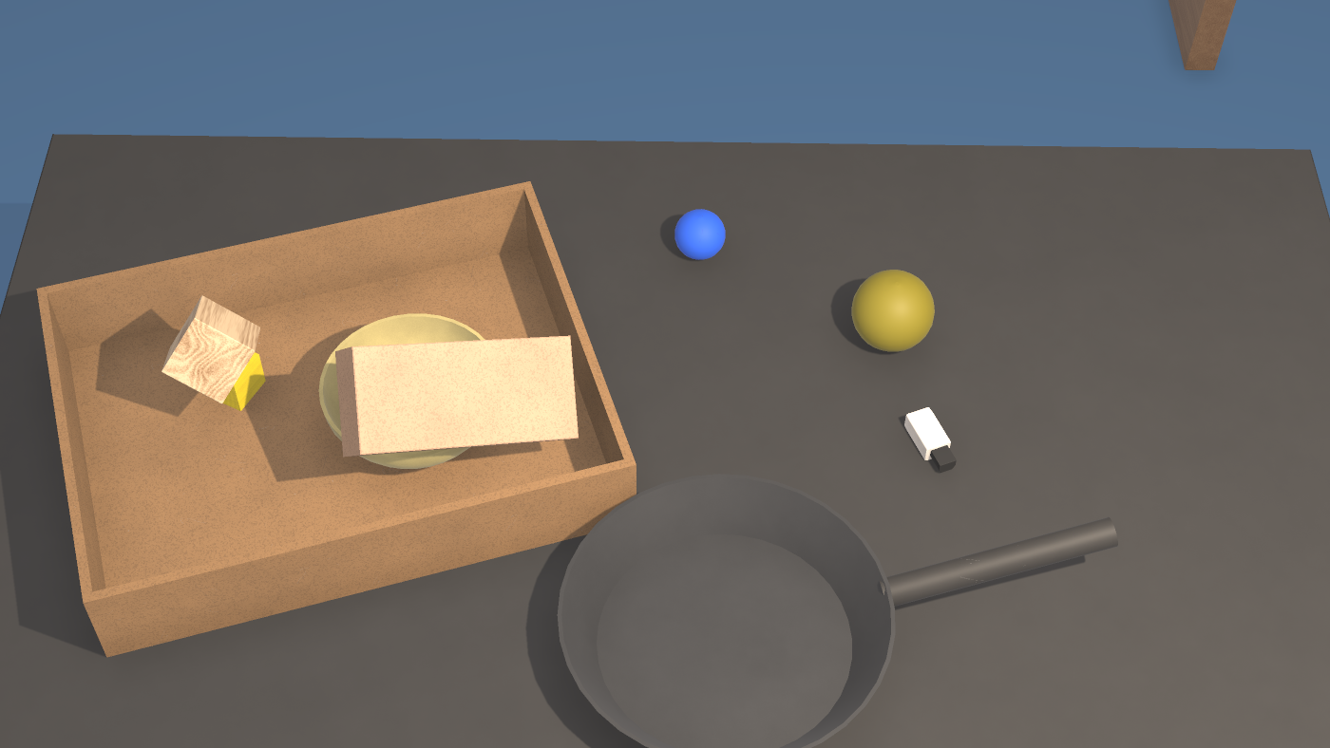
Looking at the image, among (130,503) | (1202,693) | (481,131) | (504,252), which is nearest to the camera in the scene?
(1202,693)

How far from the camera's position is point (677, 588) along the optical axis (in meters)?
1.42

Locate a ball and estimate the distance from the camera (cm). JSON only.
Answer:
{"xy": [699, 233], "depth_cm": 159.2}

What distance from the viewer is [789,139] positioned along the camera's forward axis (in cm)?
295.0

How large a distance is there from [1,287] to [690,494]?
1651 mm

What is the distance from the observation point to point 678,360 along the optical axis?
5.109ft

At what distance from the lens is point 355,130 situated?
9.689ft

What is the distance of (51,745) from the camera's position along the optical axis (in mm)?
1339

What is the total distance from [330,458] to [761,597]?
1.163 ft

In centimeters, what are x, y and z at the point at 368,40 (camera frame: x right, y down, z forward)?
(-47.8, -53.7, 308.0)

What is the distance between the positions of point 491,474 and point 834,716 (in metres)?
0.33

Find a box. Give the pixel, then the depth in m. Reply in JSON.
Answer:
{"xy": [455, 394], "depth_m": 1.393}

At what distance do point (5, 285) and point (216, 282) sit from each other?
1344 mm

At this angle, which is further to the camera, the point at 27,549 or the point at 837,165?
the point at 837,165

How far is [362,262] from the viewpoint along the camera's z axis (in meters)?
1.58

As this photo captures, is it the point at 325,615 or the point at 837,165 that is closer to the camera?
the point at 325,615

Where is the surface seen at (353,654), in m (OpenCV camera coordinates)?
(-0.225, 0.203, 1.386)

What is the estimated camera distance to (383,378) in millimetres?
1370

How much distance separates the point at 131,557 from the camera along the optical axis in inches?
56.37
